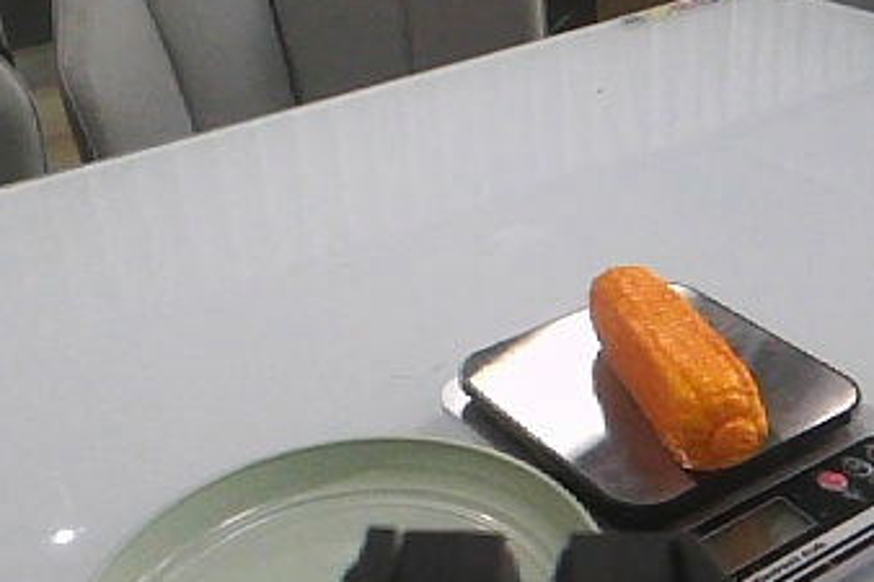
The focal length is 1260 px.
What 3D move in camera directions (left/right, up/down, forward/back) takes the scale seen at (836, 485) to the position of the corn seen at (671, 355)? (Unit: centimeters) A rough figure will do. Use signs: + is right and down and forward.
(-7, -5, -1)
width of the corn more than 2 cm? Answer yes or no.
yes
